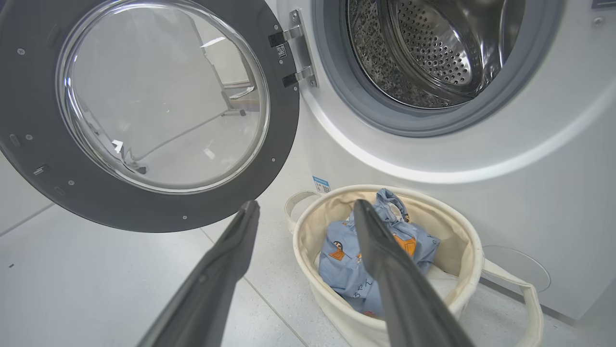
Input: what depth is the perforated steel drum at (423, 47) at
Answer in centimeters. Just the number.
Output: 57.6
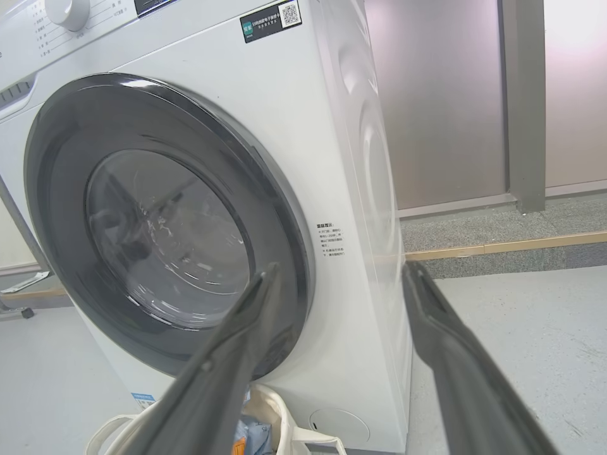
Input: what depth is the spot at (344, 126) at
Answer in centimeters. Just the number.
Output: 37.0
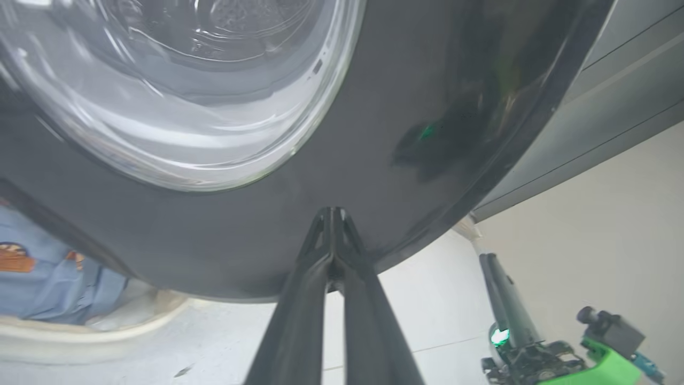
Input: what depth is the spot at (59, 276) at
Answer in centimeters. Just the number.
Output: 26.8
